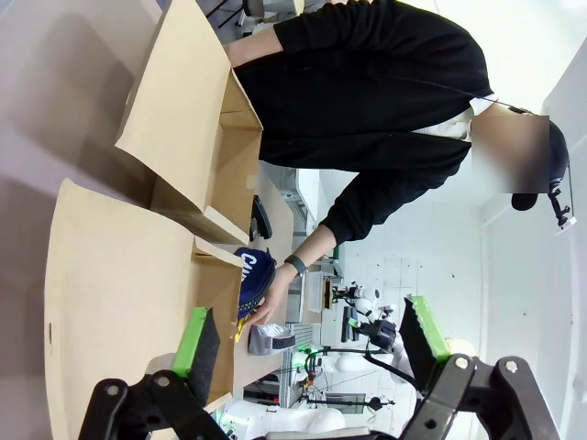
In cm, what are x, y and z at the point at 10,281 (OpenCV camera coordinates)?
(-24.8, 5.0, 21.2)

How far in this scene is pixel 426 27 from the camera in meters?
0.536

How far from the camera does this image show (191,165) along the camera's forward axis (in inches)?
14.20

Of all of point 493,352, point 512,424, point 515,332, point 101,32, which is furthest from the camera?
point 493,352

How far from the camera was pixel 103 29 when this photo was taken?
0.976ft

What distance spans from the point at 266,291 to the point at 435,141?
0.508m

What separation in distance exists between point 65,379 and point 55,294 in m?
0.063

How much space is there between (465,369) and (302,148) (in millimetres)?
706

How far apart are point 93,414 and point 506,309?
3.322 m

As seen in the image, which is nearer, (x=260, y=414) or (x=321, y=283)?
(x=260, y=414)

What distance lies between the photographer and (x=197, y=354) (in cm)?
10.7

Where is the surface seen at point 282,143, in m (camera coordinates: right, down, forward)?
(-0.026, -0.189, 0.756)

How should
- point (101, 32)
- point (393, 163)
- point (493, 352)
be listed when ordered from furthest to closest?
point (493, 352) → point (393, 163) → point (101, 32)

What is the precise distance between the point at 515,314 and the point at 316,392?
1868 mm

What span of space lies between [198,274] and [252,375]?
431 millimetres

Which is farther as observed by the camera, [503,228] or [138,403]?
[503,228]

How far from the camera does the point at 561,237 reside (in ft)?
6.153

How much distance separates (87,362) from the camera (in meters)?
0.208

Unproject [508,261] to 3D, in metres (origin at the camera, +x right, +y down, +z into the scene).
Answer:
(2.058, 0.353, 2.710)

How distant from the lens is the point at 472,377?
81 millimetres

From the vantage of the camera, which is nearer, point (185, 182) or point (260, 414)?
point (185, 182)

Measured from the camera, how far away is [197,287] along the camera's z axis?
1.814ft

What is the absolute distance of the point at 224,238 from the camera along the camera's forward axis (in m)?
0.533
